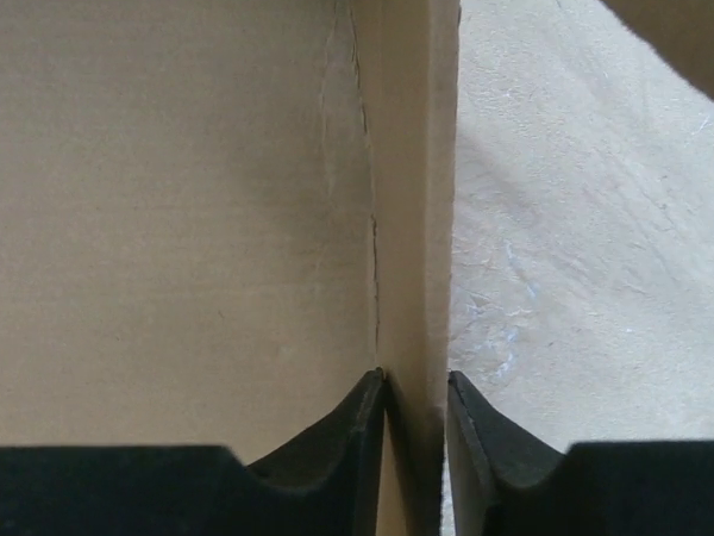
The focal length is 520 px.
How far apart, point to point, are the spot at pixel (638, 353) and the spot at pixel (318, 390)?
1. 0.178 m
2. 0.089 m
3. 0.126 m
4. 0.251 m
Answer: 3.
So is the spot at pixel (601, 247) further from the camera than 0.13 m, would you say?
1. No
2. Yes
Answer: 2.
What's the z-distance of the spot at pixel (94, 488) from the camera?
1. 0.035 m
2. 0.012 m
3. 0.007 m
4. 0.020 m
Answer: 1.
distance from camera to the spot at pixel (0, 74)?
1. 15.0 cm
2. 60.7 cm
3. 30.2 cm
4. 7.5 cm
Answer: 1.
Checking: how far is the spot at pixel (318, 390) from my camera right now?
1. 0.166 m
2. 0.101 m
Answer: 1.
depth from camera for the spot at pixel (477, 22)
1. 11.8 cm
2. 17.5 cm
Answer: 2.
